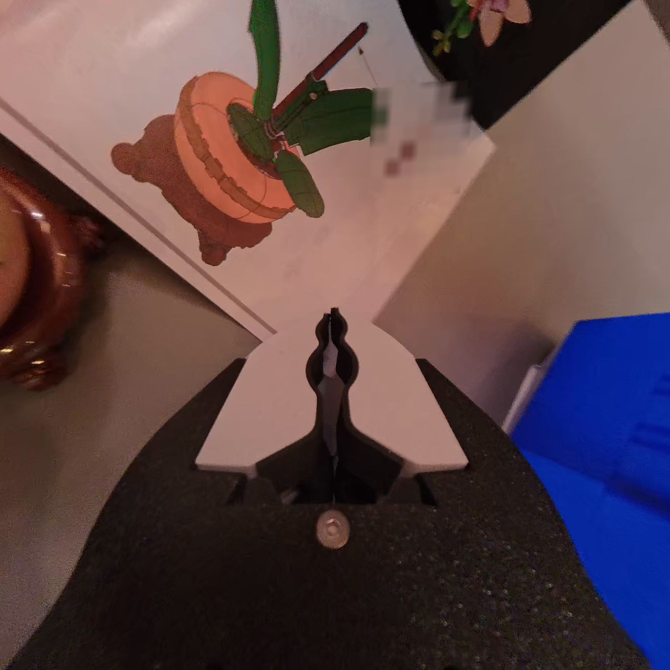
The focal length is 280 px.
**Depth reading at the blue bin at <598, 417>? I need it in cm. Format: JSON**
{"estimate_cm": 13.0}

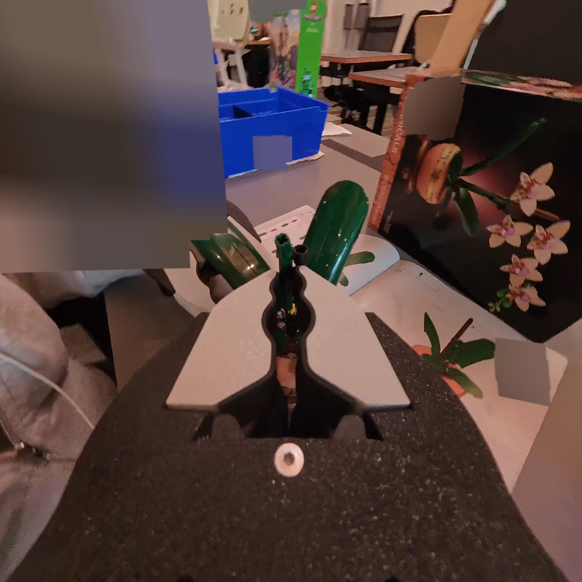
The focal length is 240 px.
**Depth reading at the black-tipped rod at <300, 252>? I need it in cm. Format: JSON**
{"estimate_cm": 12.8}

